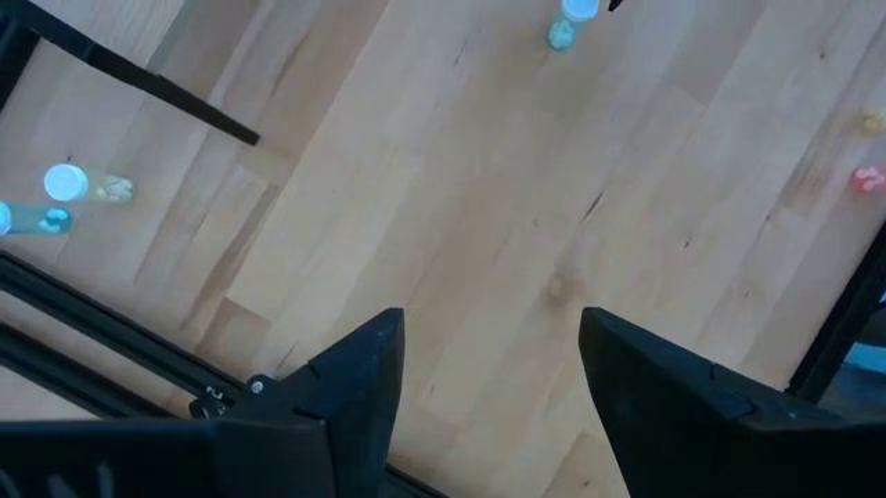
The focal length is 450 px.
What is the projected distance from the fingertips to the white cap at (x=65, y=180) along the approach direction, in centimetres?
22.1
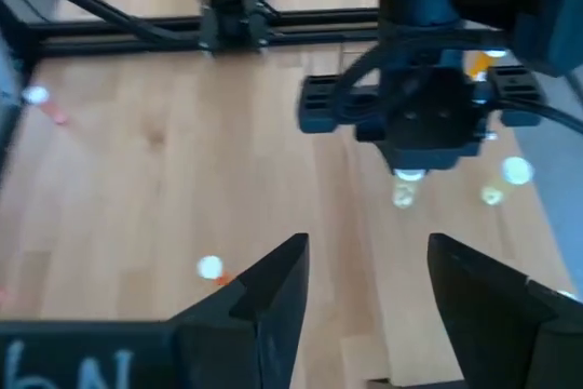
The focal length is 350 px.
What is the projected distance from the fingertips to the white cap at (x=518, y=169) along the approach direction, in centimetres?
21.8
